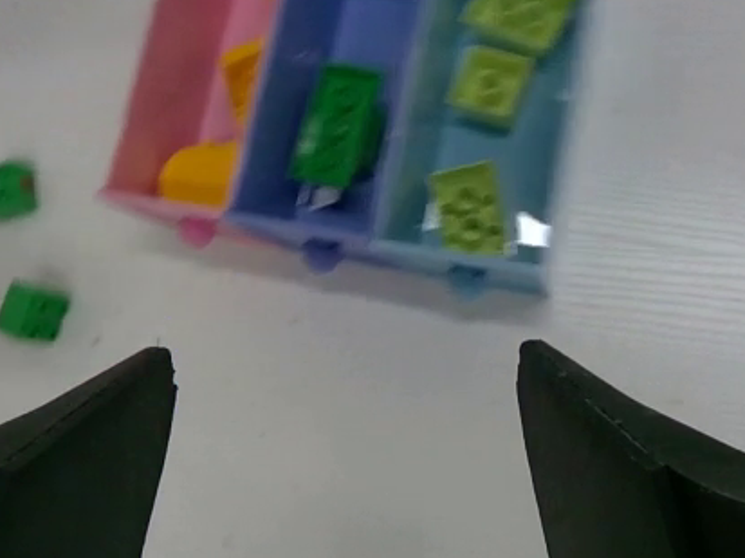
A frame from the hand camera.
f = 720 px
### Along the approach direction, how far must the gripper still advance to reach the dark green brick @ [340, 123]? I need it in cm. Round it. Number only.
21

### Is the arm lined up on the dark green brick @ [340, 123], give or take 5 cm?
No

